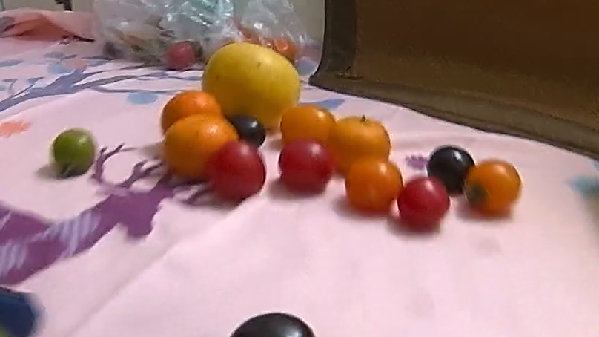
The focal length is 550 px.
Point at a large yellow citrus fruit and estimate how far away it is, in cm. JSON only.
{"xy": [249, 79], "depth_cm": 34.2}
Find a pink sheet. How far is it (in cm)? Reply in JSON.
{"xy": [549, 306], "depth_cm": 20.6}
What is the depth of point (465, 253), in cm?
24.3
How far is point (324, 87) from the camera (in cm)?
50.0
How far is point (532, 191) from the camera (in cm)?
30.2
